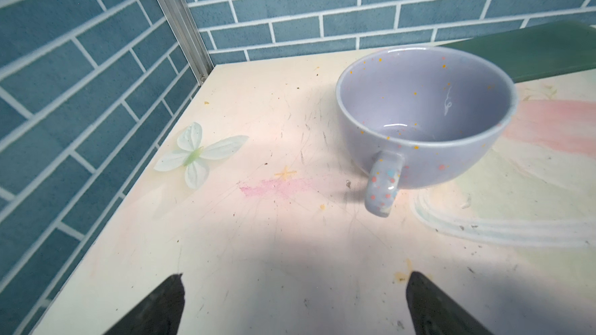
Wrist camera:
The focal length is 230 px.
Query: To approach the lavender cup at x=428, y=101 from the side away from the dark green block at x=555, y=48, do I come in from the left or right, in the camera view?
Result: Left
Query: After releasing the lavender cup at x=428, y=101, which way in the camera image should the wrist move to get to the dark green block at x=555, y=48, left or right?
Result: Right
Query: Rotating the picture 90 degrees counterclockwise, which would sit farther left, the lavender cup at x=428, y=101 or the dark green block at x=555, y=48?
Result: The dark green block
